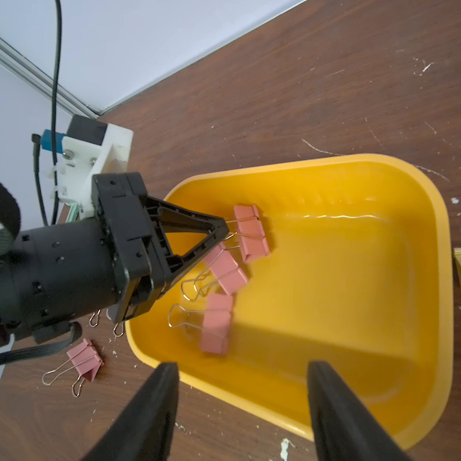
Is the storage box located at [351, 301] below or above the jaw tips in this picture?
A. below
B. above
B
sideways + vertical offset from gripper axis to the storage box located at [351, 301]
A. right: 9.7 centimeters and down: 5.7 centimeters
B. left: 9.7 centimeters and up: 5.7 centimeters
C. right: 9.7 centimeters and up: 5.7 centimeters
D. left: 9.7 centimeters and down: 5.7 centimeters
A
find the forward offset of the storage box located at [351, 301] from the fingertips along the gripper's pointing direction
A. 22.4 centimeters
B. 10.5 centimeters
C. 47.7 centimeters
B
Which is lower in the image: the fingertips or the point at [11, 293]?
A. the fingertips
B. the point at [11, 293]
A
